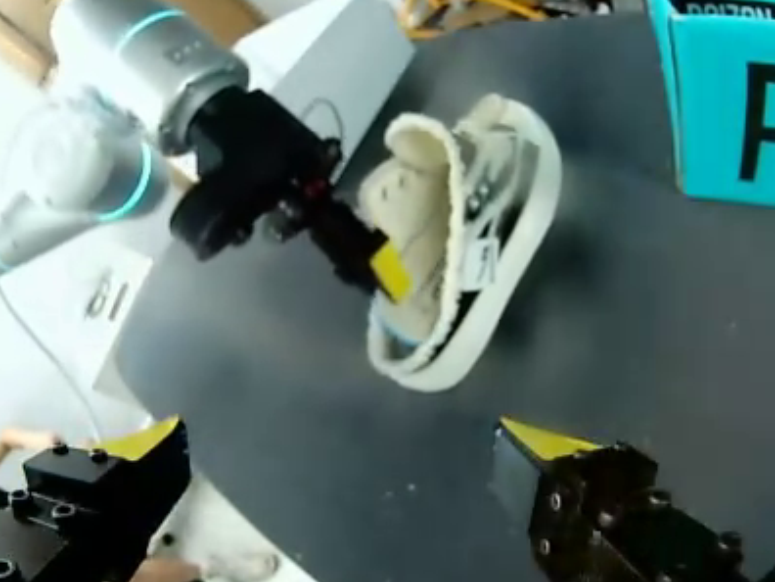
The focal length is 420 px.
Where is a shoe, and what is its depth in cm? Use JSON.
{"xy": [462, 198], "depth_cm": 24.5}
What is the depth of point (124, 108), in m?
0.267
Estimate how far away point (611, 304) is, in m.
0.243
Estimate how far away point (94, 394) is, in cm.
145.1
